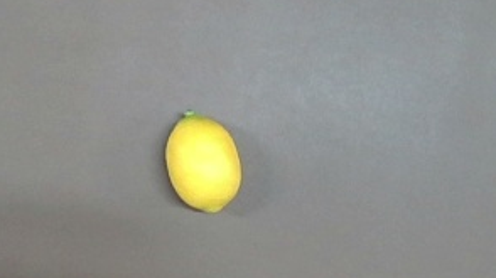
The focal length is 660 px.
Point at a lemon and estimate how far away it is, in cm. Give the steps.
Position in the image: (203, 160)
Opposite edges: (203, 115), (203, 211)
Size in the image = 211 - 115 = 96 px
True size ≈ 8.6 cm
Distance from the camera = focal length · true size / size in the image = 660 · 8.6 / 96 = 59.1 cm
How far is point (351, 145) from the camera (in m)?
0.609
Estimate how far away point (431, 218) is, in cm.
61.1
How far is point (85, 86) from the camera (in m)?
0.615
